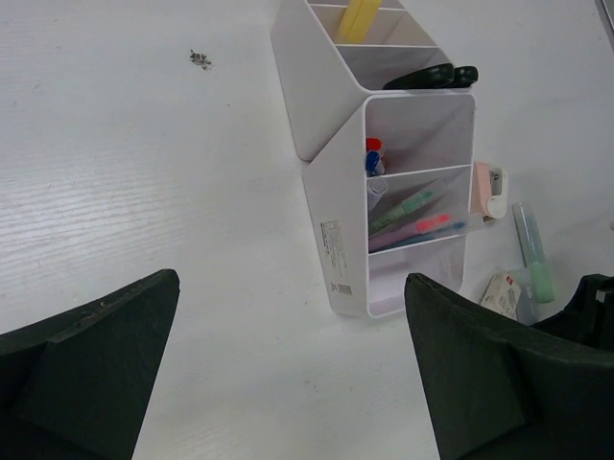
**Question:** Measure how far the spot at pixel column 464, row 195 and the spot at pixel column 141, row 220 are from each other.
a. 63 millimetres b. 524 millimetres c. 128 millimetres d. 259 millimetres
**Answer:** d

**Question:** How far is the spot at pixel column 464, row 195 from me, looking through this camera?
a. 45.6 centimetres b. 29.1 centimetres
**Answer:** b

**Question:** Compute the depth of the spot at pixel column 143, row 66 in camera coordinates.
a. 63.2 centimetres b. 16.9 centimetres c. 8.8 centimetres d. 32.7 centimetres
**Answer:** d

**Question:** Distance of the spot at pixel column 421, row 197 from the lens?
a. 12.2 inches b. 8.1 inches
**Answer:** a

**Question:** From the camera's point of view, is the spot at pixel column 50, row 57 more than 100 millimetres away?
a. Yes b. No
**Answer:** a

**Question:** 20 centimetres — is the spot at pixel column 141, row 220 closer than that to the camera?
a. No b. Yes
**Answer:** a

